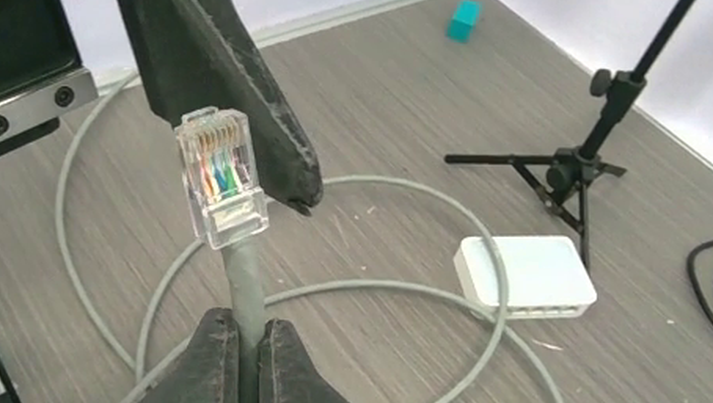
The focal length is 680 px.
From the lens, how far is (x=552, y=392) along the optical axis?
53.4cm

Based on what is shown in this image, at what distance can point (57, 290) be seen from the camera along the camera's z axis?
0.492 m

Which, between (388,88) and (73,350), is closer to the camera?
(73,350)

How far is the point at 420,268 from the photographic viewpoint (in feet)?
1.926

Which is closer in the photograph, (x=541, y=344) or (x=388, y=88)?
(x=541, y=344)

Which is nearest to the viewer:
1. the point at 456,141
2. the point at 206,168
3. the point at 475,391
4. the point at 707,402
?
the point at 206,168

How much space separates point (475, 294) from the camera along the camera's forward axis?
0.563 metres

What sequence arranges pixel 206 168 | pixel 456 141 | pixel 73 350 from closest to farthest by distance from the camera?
pixel 206 168
pixel 73 350
pixel 456 141

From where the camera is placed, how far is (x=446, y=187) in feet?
2.172

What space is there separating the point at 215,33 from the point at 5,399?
39.2cm

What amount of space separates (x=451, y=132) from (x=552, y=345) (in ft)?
0.818

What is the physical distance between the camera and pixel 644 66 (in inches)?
21.82

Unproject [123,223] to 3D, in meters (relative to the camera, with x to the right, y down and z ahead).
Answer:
(-0.195, 0.018, 0.549)

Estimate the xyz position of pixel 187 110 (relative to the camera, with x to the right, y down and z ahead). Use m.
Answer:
(-0.041, -0.022, 0.164)

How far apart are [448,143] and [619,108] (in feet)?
0.582

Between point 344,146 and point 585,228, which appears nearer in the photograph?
point 585,228

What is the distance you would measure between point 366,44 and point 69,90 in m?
0.631

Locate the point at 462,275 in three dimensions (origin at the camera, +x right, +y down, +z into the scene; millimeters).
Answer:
(87, 63, 583)

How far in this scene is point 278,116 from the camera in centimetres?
13.7

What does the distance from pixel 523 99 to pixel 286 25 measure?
0.911 ft

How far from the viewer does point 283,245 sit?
0.571m

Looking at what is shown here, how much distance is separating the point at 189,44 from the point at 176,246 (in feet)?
1.375

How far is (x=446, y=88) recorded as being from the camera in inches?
30.15
